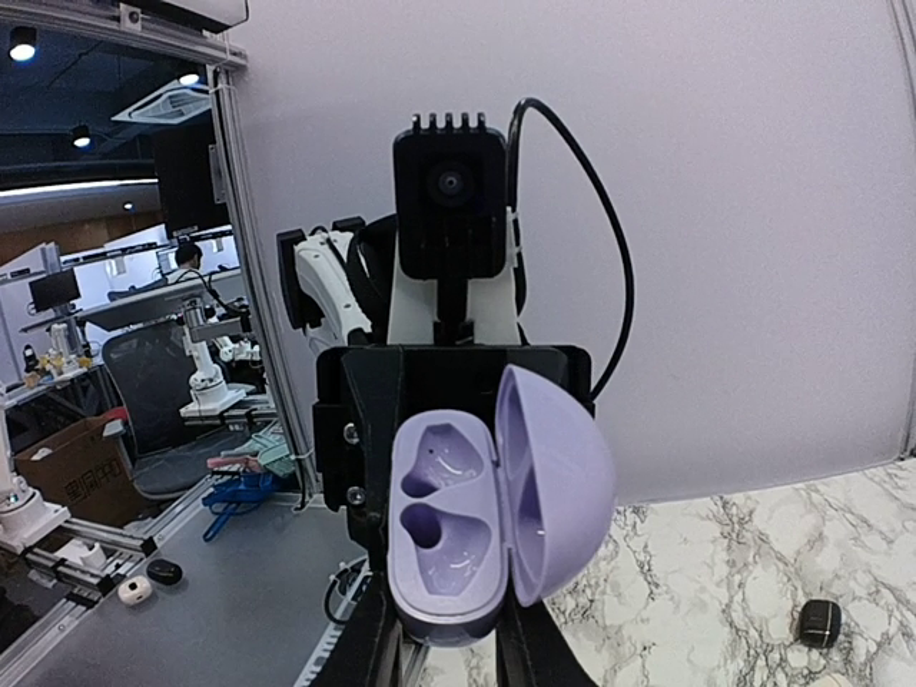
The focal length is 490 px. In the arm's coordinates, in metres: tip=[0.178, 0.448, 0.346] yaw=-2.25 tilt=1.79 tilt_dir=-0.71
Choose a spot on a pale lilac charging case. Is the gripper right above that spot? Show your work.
Pale lilac charging case: at (525, 501)
Going straight down, the gripper lands at: (451, 590)
Offset right in the image ≈ 0.015 m
Offset up in the image ≈ -0.008 m, ignoring height (the point only appears above the landing spot because of the viewpoint)
Image right, in the arm's axes = (cos(yaw), sin(yaw)) = (cos(-2.25), sin(-2.25)) = (-0.628, -0.778)
Image up, in the arm's axes = (-sin(yaw), cos(yaw)) = (0.778, -0.628)
Move = offset right × image right + offset up × image up = 0.015 × (-0.628, -0.778) + (-0.008) × (0.778, -0.628) = (-0.016, -0.007) m
New position = tip + move = (0.178, 0.448) + (-0.016, -0.007) = (0.162, 0.441) m
Length of the move = √((-0.016)² + (-0.007)²) = 0.017 m
Lined up (within 0.02 m)? 0.017 < 0.02, so yes
